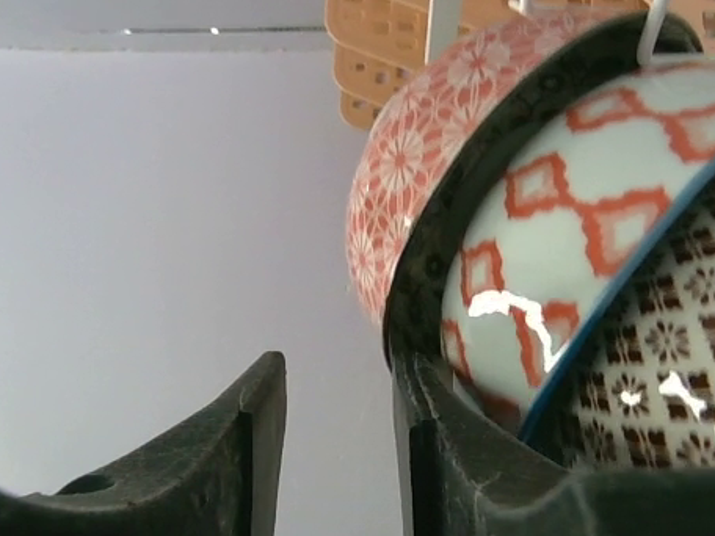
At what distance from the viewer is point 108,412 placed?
0.589 m

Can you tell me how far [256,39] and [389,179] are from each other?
551 mm

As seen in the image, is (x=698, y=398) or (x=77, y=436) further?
(x=77, y=436)

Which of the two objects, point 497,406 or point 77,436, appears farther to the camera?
point 77,436

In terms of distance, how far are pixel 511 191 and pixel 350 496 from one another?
0.499m

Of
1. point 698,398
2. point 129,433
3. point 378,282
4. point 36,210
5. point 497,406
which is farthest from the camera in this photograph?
point 36,210

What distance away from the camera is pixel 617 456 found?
0.339ft

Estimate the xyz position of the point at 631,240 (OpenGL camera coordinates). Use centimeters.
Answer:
(4.5, 0.4, -10.0)

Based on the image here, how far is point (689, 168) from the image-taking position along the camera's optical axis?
0.327 feet

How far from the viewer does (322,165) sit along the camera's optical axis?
622 mm

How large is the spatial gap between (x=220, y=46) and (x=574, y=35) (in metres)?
0.577

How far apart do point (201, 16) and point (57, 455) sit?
17.47 inches

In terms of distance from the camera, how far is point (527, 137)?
12.7cm

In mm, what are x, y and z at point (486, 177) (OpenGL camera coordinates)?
(27, 18, -127)

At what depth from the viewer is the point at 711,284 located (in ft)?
0.320

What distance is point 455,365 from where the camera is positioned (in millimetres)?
135

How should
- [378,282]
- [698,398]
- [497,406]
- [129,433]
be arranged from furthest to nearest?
[129,433]
[378,282]
[497,406]
[698,398]

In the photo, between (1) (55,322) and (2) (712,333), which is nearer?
(2) (712,333)

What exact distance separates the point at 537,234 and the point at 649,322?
2.5 cm

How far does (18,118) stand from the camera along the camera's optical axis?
0.646 meters

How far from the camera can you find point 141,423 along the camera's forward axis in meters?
0.586

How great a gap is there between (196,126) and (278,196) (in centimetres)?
11.4

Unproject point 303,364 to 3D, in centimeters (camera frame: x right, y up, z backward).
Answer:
(-5.2, -9.2, -58.9)
